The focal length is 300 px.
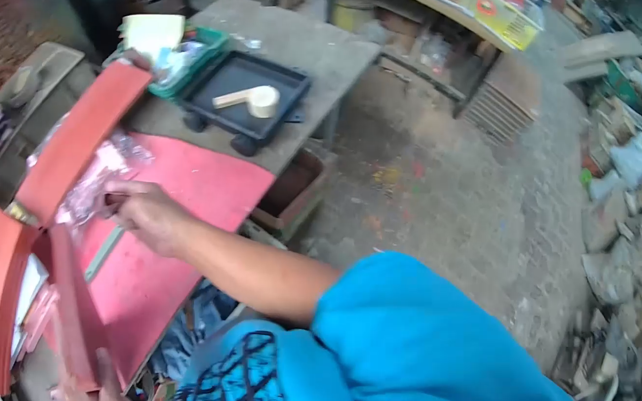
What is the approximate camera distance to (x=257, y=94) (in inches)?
23.89

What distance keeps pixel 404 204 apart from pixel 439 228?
20.2cm

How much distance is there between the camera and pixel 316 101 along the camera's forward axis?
2.287ft

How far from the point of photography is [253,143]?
2.002ft

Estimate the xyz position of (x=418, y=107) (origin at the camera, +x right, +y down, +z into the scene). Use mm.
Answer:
(558, -533, 1585)

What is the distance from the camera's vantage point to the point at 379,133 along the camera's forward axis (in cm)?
150.7

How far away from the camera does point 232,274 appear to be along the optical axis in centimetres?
26.9

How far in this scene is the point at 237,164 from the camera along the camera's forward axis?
0.598 meters

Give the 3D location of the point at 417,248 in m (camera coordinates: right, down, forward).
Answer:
(0.448, 0.206, 1.316)

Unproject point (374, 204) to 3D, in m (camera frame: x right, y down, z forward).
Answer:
(0.241, 0.017, 1.353)

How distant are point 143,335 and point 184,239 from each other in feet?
1.154

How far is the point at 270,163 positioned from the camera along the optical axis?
61.7 cm

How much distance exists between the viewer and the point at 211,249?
0.883 ft

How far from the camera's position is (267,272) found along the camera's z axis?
0.265 meters

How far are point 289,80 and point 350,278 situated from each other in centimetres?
52.2
